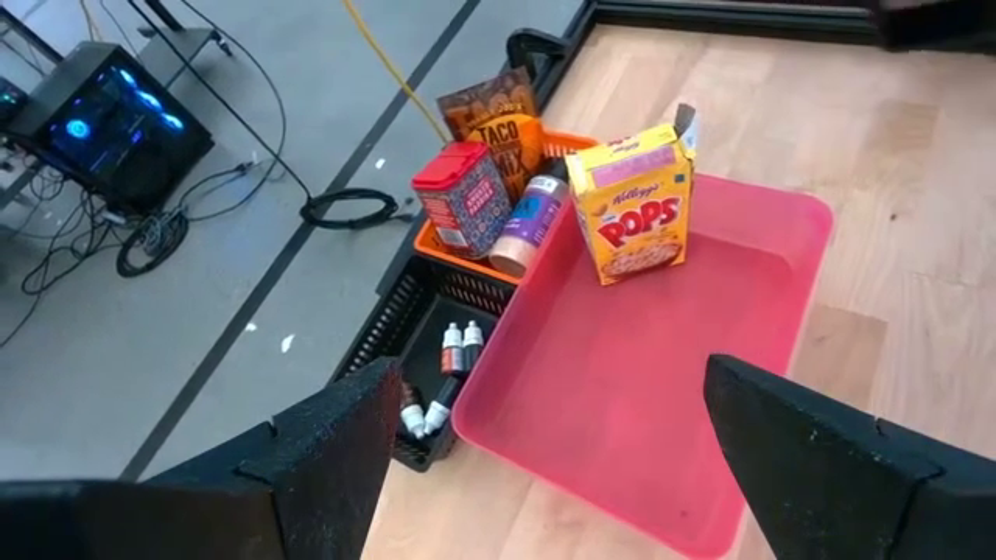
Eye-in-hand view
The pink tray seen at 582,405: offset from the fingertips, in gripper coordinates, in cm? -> It's 5.1 cm right, 16.4 cm down and 23.8 cm forward.
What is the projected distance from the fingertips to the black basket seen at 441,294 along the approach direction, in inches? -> Looks like 13.2 in.
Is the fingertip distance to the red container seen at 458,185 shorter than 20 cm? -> No.
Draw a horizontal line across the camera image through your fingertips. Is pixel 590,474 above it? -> No.
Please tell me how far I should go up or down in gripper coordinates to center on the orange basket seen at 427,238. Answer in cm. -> Move 5.7 cm down.
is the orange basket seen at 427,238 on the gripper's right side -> No.
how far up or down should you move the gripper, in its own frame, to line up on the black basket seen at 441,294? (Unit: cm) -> Shift 11.1 cm down.
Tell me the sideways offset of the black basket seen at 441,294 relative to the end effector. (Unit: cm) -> 6.7 cm left.
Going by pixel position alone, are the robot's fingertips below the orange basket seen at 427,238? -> Yes.
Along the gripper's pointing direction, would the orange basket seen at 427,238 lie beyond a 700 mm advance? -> No.
